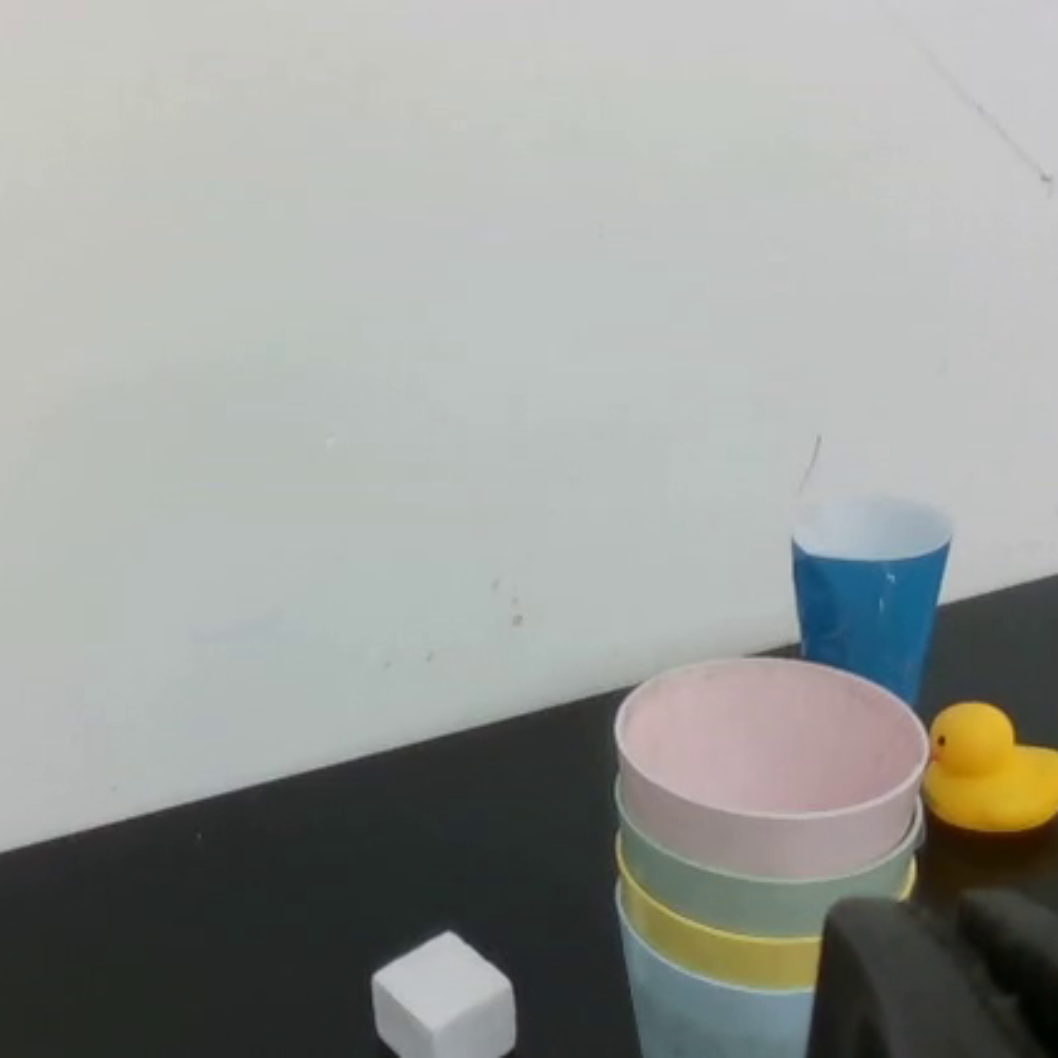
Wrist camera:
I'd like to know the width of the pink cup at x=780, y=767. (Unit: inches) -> My estimate is 2.9 in.
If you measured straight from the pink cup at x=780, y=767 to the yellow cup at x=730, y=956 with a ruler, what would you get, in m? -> That's roughly 0.065 m.
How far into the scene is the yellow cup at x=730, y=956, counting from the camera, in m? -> 0.403 m or so.
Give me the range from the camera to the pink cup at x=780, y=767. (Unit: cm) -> 44.2 cm.
